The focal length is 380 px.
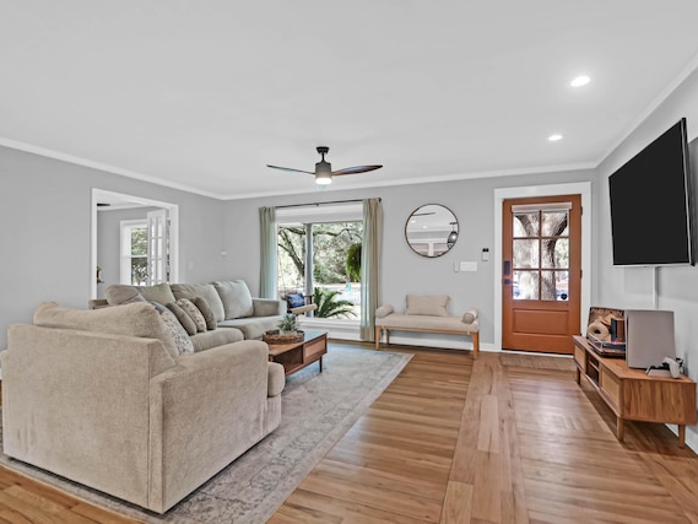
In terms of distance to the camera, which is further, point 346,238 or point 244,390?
point 346,238

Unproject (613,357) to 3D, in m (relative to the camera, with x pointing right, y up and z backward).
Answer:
(2.07, -0.75, -3.06)

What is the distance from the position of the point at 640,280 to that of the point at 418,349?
2760mm

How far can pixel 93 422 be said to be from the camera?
1.87 metres

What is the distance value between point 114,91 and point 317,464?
9.56 feet

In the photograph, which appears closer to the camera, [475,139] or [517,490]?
[517,490]

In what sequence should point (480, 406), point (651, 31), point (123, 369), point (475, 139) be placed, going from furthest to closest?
point (475, 139), point (480, 406), point (651, 31), point (123, 369)

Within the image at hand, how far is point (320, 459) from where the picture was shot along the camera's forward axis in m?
2.34

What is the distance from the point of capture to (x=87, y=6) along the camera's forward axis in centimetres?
184

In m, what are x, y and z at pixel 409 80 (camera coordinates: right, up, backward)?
(0.41, 1.25, -2.66)

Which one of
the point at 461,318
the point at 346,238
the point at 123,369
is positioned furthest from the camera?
the point at 346,238

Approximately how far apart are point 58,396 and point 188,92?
215 centimetres

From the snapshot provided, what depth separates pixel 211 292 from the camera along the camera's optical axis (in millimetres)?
5183

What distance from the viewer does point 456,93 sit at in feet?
9.44

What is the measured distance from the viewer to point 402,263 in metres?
5.76

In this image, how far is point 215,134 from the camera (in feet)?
12.1

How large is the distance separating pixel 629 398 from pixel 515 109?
2.28m

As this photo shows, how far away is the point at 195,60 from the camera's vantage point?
2357mm

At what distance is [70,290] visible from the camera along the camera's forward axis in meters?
4.41

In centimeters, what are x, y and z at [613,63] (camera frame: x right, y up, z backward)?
(168, 126, -248)

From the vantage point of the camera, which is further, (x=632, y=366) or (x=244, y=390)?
(x=632, y=366)

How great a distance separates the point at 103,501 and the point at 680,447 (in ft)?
11.2

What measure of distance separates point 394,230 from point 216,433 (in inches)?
168
